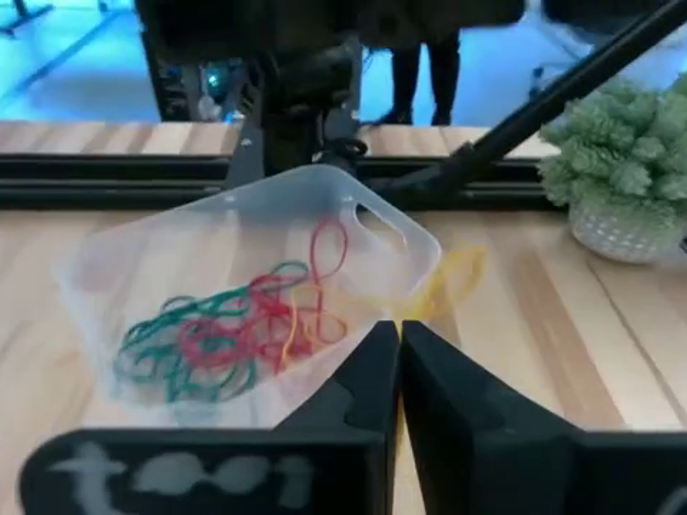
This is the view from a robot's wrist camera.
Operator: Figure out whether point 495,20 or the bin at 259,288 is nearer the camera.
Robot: The closer one is point 495,20.
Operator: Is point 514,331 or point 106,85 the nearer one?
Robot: Point 514,331 is closest.
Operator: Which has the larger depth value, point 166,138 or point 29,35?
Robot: Point 29,35 lies farther out.
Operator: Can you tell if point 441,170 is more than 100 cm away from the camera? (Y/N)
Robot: N
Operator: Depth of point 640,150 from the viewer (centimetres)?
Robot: That's 31.0 cm.
